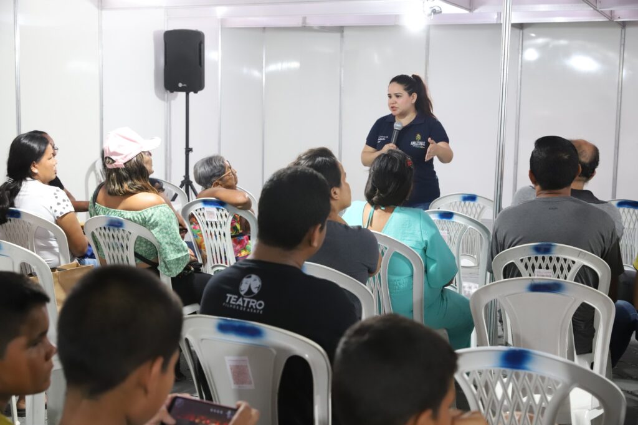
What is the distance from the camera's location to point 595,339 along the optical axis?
2.58 m

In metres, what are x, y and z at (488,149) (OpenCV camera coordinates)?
(1.97, -0.73, 8.01)

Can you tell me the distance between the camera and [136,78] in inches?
279

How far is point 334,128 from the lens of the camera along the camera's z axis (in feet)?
27.9

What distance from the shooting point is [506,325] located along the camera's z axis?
264 centimetres

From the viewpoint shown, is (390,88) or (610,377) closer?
(610,377)

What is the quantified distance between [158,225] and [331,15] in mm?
4913

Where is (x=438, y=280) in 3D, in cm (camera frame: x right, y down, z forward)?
(50, 28, 288)

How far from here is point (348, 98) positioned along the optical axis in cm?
841

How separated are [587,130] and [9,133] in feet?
19.2

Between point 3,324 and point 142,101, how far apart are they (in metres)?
5.95

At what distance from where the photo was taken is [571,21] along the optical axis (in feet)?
23.5

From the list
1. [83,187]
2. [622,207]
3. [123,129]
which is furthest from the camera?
[83,187]

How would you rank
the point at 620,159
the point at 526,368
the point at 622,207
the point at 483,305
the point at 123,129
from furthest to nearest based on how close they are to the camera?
the point at 620,159, the point at 622,207, the point at 123,129, the point at 483,305, the point at 526,368

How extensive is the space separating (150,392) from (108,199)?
2226 mm

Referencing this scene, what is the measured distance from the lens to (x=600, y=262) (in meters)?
2.62

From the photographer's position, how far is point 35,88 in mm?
5637

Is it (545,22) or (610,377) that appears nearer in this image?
(610,377)

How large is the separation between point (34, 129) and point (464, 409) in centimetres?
423

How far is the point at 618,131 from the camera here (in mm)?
7543

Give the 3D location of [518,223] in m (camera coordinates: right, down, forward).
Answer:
(0.83, 0.05, 2.87)

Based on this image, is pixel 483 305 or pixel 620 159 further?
pixel 620 159

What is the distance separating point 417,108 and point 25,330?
3.91m
